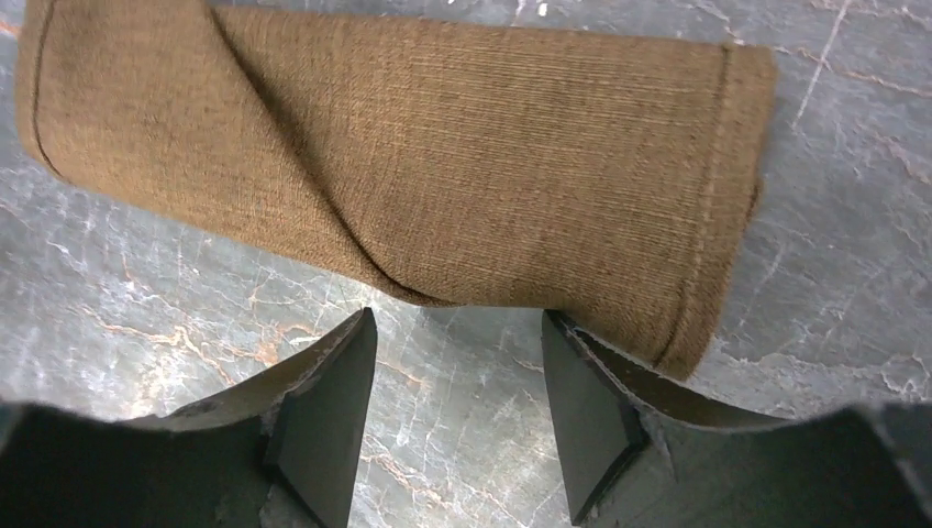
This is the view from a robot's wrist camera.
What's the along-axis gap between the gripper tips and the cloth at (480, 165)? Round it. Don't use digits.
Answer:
Three centimetres
